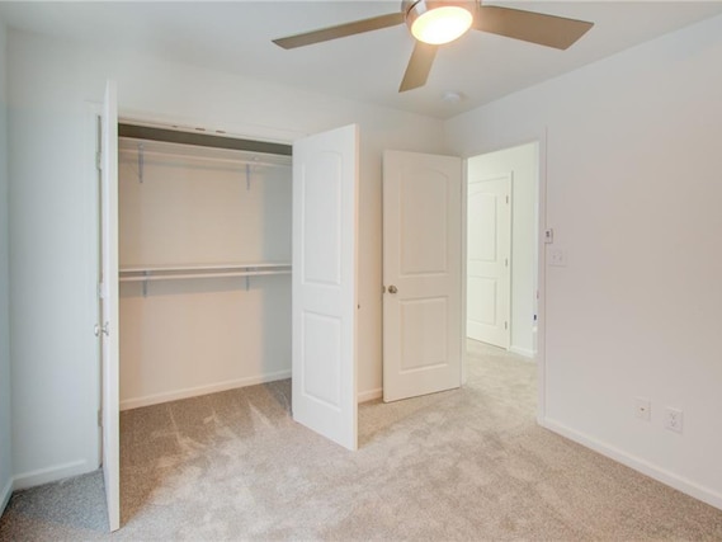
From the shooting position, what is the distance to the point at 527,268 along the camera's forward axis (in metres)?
4.63

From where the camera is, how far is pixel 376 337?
3362 millimetres

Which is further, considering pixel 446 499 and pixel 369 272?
pixel 369 272

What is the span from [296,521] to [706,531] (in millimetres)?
1841

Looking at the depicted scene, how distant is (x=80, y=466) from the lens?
2.27 meters

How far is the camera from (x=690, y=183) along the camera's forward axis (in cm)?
209

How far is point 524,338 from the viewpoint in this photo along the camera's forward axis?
464 centimetres

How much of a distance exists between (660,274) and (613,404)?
82 centimetres

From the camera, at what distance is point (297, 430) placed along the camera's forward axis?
9.09ft

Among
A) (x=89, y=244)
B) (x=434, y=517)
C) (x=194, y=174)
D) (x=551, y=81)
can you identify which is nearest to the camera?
(x=434, y=517)

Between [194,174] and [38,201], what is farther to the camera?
[194,174]

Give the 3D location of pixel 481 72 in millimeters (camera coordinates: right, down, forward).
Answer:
(791, -1300, 2675)

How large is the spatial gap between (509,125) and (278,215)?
2.07 meters

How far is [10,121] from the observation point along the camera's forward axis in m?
2.07

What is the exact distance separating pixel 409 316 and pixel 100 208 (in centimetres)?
225

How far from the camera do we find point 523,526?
1.84 metres

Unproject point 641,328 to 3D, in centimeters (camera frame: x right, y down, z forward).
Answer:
(158, 32, 231)

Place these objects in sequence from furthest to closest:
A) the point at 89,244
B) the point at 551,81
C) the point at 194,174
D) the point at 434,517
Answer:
1. the point at 194,174
2. the point at 551,81
3. the point at 89,244
4. the point at 434,517

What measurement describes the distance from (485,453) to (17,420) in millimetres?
2605

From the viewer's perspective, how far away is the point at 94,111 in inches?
88.7

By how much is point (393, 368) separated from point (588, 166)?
78.2 inches

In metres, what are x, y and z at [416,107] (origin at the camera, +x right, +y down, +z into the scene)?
(0.46, -1.35, 3.35)

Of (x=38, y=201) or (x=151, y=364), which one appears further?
(x=151, y=364)
